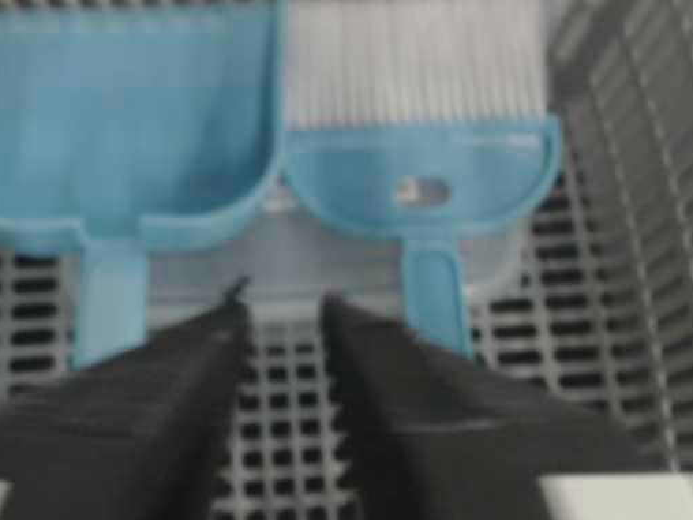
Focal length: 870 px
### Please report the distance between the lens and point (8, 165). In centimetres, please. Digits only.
38.2

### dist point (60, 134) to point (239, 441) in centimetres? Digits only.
16.9

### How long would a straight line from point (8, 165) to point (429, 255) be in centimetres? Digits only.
19.1

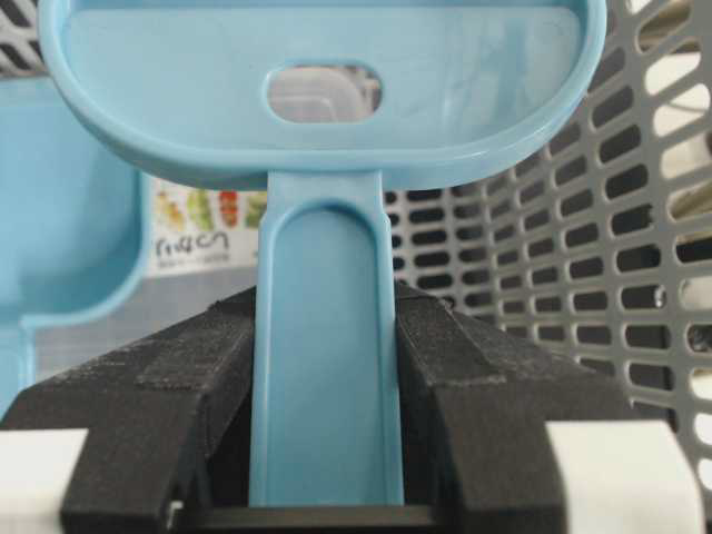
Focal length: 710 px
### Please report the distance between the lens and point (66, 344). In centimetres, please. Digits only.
35.6

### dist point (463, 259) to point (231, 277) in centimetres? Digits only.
16.4

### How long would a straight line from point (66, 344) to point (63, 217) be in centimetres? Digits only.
6.5

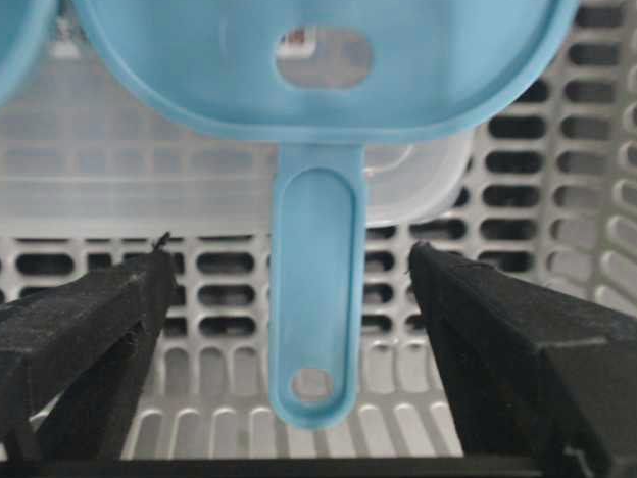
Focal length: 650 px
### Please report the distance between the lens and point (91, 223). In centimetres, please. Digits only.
18.5

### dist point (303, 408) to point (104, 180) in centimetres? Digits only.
8.7

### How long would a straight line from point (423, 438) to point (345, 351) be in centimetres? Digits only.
9.4

